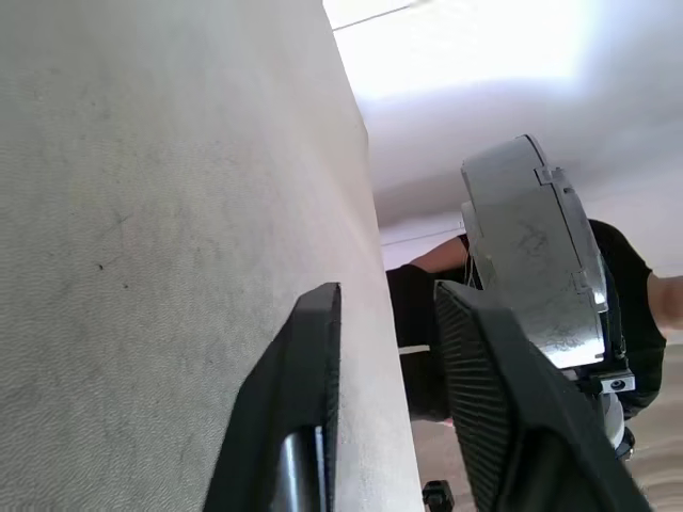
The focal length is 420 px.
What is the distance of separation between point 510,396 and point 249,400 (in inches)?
1.56

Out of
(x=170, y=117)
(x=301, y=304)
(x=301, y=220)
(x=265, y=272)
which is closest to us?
(x=301, y=304)

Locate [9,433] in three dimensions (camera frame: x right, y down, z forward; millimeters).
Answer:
(-69, 36, 85)

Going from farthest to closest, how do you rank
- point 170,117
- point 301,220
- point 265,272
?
point 301,220 > point 265,272 > point 170,117

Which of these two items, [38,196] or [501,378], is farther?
[38,196]

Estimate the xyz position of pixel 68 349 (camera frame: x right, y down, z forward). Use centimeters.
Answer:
(-6.8, 2.3, 10.2)

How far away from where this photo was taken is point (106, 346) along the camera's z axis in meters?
0.113

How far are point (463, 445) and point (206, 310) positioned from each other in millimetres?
114

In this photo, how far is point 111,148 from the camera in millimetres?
132

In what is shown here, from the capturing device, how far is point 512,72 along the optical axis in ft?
2.734

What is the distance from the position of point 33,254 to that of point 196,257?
6.8 centimetres

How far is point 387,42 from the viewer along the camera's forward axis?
0.781 metres

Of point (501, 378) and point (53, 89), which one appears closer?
point (501, 378)

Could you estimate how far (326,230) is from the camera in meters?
0.366

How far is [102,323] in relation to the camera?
0.114 meters

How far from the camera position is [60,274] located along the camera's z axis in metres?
0.105

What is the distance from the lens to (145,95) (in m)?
0.155

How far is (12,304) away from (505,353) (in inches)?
4.07

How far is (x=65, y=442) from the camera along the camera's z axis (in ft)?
0.317

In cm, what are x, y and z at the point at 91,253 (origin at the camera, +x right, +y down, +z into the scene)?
(-7.0, -0.2, 11.6)

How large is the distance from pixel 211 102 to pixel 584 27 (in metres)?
0.815

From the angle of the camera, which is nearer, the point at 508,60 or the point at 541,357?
the point at 541,357

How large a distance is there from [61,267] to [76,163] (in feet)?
0.103
